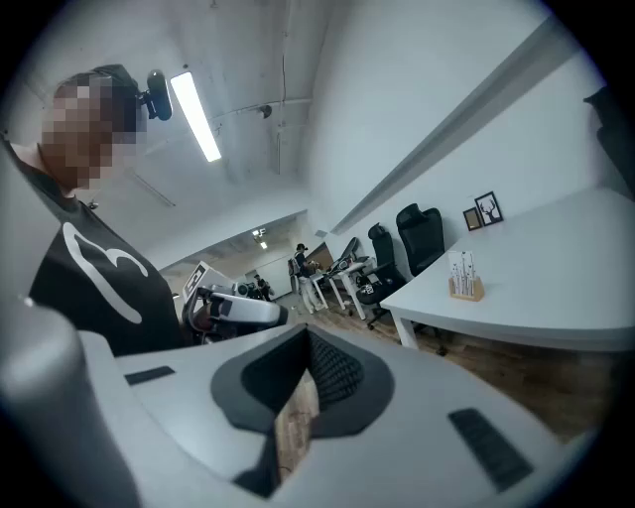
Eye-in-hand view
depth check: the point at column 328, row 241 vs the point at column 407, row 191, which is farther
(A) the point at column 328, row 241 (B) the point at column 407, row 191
(A) the point at column 328, row 241
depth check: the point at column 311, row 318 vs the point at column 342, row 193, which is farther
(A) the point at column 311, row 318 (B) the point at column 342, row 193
(A) the point at column 311, row 318
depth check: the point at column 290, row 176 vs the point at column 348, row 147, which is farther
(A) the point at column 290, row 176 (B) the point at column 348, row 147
(A) the point at column 290, row 176
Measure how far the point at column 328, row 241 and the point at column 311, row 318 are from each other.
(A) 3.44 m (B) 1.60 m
(B) 1.60 m
